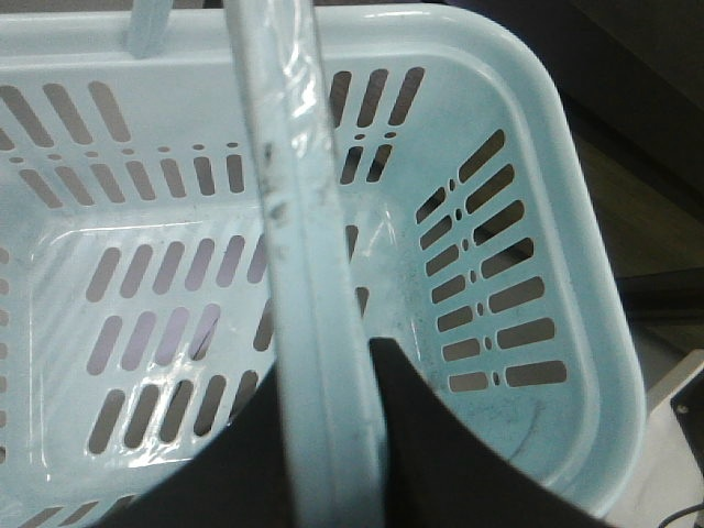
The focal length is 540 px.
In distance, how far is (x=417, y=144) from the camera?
11.28 inches

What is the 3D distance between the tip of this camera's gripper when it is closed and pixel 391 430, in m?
0.04

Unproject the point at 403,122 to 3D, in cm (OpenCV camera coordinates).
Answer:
(3.2, -5.9, 27.1)

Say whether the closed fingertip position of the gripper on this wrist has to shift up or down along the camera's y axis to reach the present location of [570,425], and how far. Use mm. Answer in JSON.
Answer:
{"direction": "down", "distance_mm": 39}

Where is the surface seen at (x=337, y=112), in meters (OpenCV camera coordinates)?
(-0.001, -0.064, 0.270)

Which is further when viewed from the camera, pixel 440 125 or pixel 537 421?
pixel 440 125

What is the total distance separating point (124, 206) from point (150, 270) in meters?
0.04

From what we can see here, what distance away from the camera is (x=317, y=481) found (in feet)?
0.26

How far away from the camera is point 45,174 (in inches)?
10.90

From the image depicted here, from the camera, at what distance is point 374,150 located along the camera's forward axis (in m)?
0.30

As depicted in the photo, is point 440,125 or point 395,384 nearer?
point 395,384

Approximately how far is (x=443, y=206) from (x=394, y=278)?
64mm

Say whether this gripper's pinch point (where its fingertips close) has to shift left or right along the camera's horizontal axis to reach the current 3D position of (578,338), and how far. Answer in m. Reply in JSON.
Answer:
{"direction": "right", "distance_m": 0.090}

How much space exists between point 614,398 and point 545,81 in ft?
0.40

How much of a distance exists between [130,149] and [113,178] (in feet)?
0.11

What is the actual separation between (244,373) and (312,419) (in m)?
0.25

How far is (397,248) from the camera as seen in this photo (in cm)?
33.7

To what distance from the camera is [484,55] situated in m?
0.23

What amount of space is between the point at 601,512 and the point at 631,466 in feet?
0.06

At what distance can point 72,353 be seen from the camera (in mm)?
307

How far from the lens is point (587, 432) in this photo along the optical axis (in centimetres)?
19.8

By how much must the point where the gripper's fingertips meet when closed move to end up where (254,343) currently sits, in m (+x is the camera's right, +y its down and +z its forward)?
(-0.051, 0.031, 0.206)

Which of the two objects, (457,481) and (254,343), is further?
(254,343)

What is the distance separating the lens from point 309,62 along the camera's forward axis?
0.294ft

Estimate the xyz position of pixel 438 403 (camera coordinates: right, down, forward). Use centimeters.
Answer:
(1.6, 2.7, 8.9)

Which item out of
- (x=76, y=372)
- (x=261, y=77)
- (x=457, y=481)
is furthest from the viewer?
(x=76, y=372)

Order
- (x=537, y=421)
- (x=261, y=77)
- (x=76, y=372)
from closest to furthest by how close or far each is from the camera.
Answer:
(x=261, y=77)
(x=537, y=421)
(x=76, y=372)
